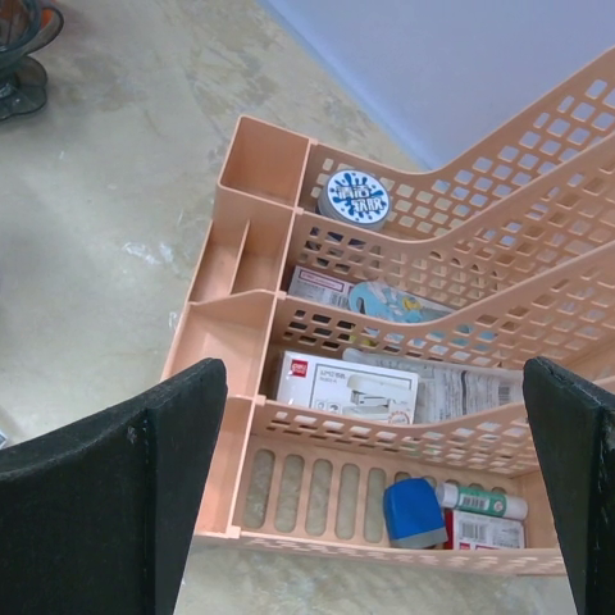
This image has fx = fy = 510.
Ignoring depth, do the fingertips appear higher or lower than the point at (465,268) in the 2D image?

lower

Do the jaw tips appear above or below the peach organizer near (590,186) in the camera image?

below

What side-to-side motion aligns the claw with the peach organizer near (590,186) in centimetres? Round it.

right: 16

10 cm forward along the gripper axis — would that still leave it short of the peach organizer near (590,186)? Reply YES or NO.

YES

